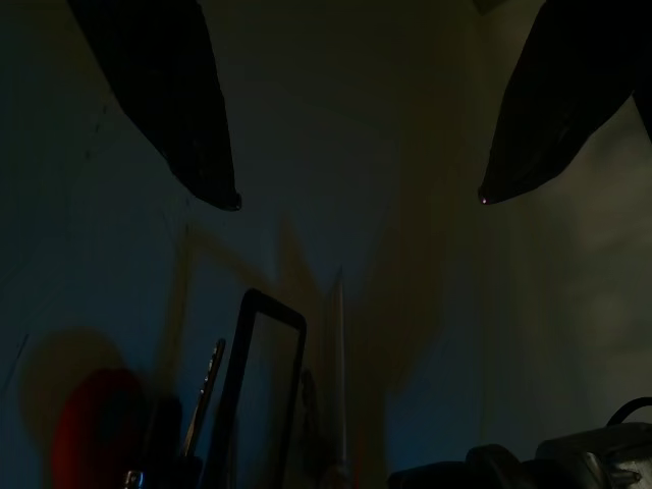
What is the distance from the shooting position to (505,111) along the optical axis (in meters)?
0.091

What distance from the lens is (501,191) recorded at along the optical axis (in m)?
0.099

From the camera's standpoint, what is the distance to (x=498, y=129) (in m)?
0.096
